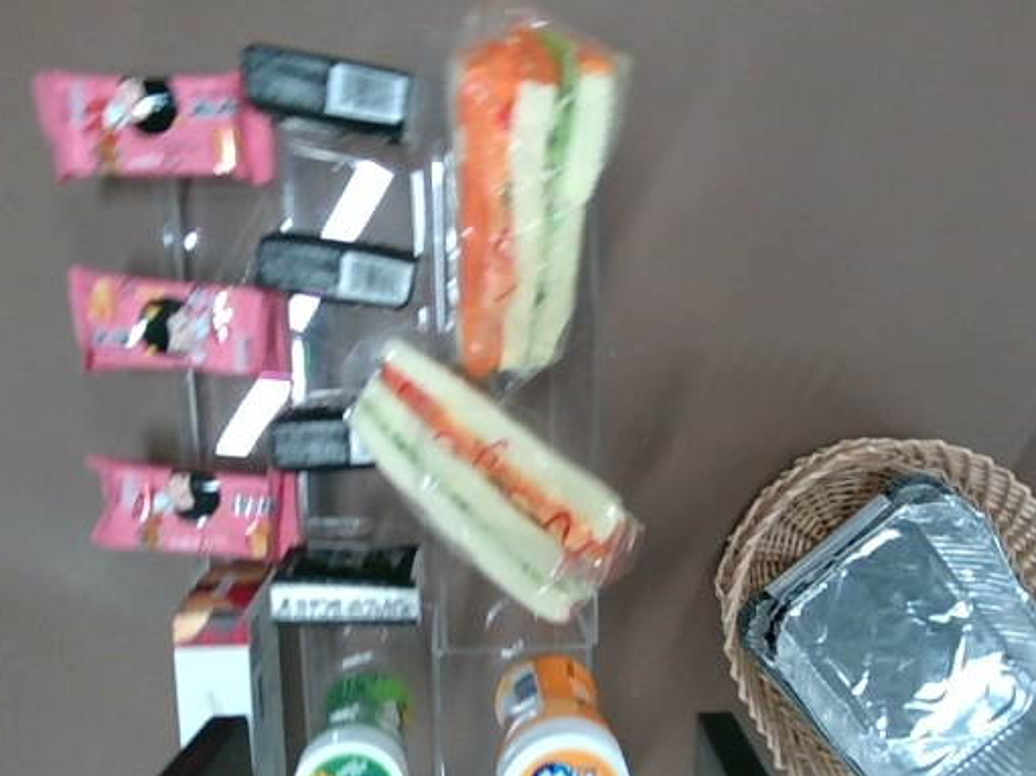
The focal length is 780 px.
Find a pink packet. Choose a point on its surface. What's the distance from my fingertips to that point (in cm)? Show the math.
Where the fingertips would meet: pixel (480, 723), depth ≈ 15.5 cm
Pink packet: pixel (108, 124), depth ≈ 40.7 cm
Forward = object depth - fingertip depth = 40.7 - 15.5 = 25.2 cm
Right of the fingertips ≈ -21.2 cm
Down from the fingertips ≈ -22.7 cm
Straight-line distance = √(forward² + right² + down²) = √(25.2² + (-21.2)² + (-22.7)²) = 40.0 cm
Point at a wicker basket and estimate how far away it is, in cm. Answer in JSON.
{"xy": [838, 479], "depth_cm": 49.5}
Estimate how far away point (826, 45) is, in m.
0.491
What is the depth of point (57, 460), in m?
0.504
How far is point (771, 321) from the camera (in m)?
0.521
